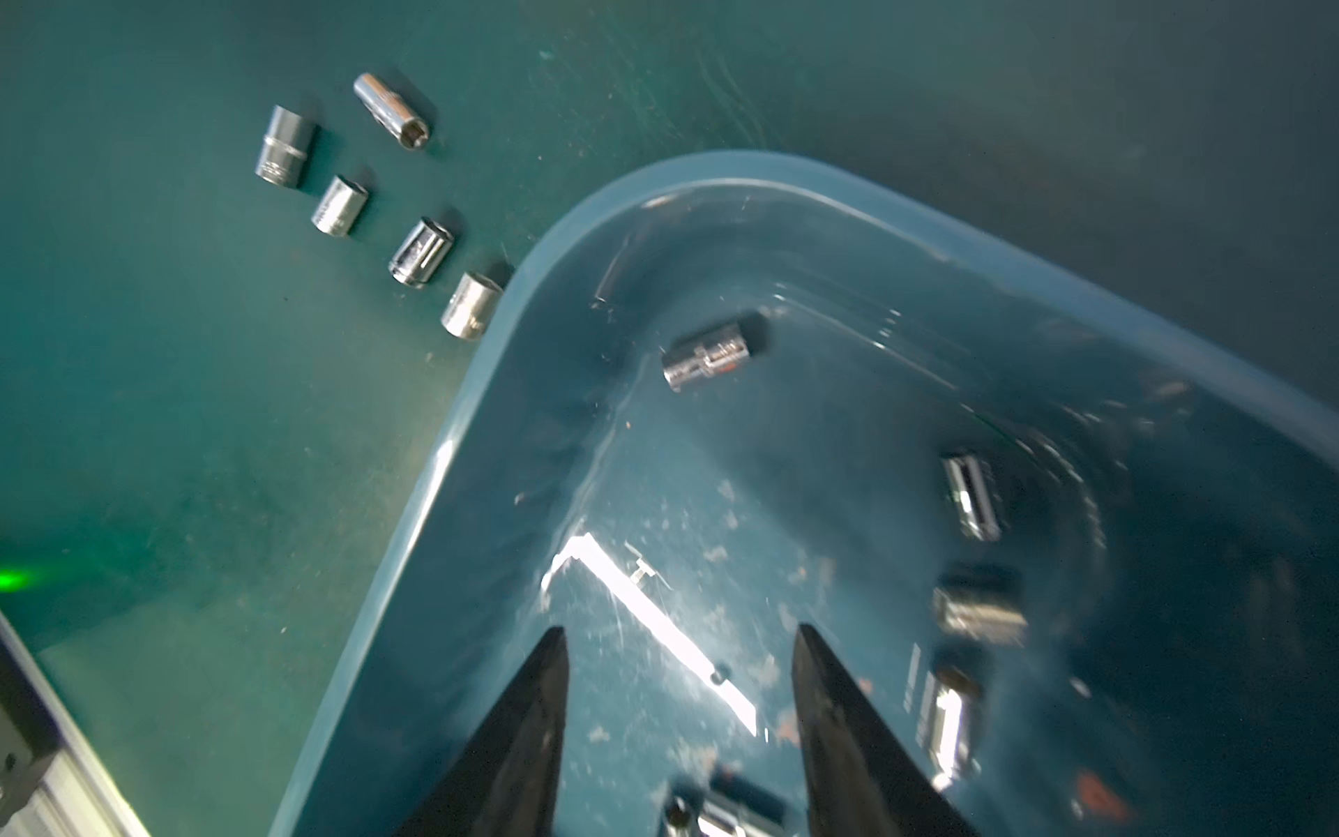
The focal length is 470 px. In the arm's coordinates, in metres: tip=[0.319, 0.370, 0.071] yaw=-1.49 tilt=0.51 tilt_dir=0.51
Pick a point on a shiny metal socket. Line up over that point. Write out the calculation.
Shiny metal socket: pixel (397, 117)
Spot straight below the gripper: (709, 573)
Gap right in the image ≈ -0.106 m
Gap up in the image ≈ 0.141 m
Image right, in the arm's axes = (cos(yaw), sin(yaw)) = (cos(-1.49), sin(-1.49)) = (0.081, -0.997)
Image up, in the arm's axes = (-sin(yaw), cos(yaw)) = (0.997, 0.081)
Move = gap right * image right + gap up * image up = -0.106 * (0.081, -0.997) + 0.141 * (0.997, 0.081) = (0.132, 0.117) m
Target = tip + move = (0.319, 0.370) + (0.132, 0.117) = (0.451, 0.487) m
Length of the move = sqrt(0.132^2 + 0.117^2) = 0.176 m
Lined up before moving (within 0.02 m)? 0.176 >= 0.02, so no
